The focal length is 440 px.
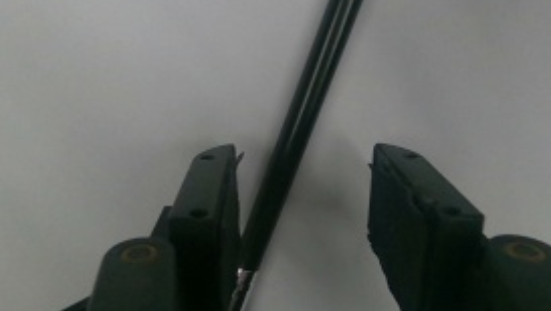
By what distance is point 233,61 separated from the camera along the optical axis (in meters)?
0.110

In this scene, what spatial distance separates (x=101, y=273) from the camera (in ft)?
0.201

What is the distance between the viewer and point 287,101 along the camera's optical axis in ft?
0.373

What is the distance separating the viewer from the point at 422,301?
0.239 ft

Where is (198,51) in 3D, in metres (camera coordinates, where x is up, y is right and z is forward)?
(0.026, -0.019, 0.109)

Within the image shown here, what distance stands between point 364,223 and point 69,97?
0.281ft

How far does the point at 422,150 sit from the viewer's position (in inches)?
4.72

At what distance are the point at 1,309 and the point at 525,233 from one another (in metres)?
0.154

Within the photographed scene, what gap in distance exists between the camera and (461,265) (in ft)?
0.230

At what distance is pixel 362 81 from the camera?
114 millimetres

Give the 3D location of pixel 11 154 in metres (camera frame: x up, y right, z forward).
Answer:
(0.000, -0.069, 0.113)

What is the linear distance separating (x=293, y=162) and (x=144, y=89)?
43 mm

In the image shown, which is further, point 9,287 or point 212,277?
point 9,287

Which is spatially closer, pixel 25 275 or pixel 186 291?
pixel 186 291

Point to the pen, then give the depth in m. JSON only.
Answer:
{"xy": [313, 89], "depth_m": 0.112}

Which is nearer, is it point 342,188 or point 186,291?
point 186,291

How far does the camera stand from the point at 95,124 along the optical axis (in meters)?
0.112

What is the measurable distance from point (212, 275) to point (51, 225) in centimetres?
7.1
